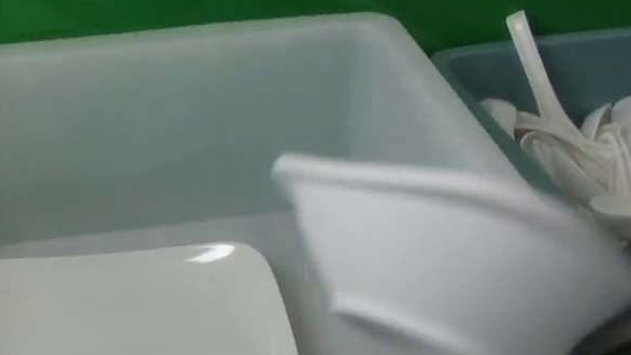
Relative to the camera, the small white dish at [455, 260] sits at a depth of 0.253 meters.
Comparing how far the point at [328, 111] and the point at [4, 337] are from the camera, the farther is the point at [328, 111].
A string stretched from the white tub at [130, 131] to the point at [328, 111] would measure 0.151 meters.
